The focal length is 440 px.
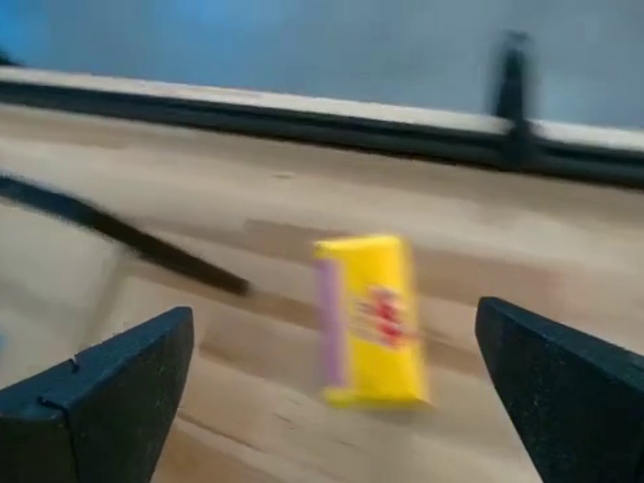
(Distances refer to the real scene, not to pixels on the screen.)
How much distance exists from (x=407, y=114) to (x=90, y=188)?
11.72 inches

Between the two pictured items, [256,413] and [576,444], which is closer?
[576,444]

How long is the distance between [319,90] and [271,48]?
258mm

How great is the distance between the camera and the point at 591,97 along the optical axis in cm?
120.3

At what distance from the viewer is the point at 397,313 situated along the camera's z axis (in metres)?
0.185

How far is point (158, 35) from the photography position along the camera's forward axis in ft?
5.269

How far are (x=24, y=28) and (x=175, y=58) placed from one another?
2.340 ft

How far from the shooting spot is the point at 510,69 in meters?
0.292

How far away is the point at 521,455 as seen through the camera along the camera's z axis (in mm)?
269

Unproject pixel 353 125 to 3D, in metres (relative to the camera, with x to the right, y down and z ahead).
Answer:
(0.024, -0.092, 0.349)

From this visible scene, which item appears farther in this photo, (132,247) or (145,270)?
(145,270)

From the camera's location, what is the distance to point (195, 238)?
36.1cm

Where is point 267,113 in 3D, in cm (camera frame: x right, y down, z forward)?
(-4.7, -10.9, 36.9)

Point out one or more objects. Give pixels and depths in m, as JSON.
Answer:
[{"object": "yellow box", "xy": [372, 322], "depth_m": 0.185}]

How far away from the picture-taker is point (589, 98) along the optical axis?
120.3 cm

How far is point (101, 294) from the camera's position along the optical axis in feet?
0.633

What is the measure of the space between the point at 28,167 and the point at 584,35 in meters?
1.417

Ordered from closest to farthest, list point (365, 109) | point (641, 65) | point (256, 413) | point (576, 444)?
point (576, 444), point (256, 413), point (365, 109), point (641, 65)
